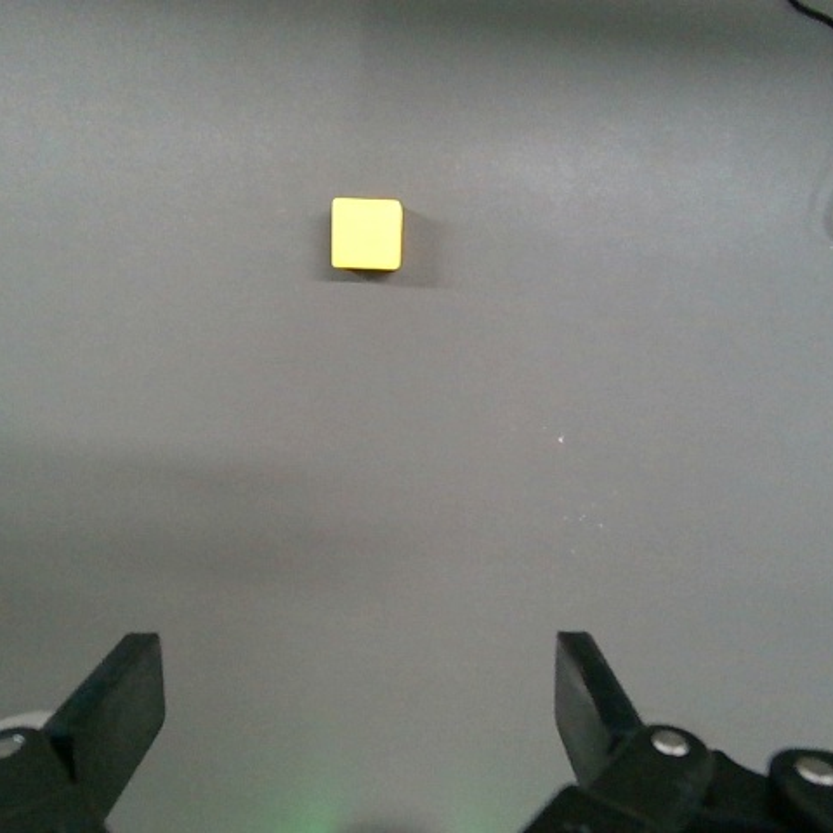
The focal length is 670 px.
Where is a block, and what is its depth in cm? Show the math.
Location: (368, 226)
Edges: (367, 198), (367, 269)
Apparent span = 269 − 198 = 71 px
True span ≈ 5.1 cm
Distance = focal length × true span / apparent span = 670 × 5.1 / 71 = 48.1 cm
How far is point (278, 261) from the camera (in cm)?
55.4
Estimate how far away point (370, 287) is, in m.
0.55
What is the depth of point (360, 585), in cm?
61.0
